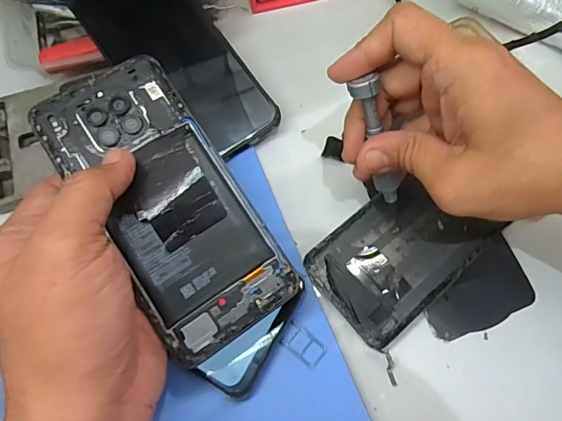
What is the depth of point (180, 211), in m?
0.234
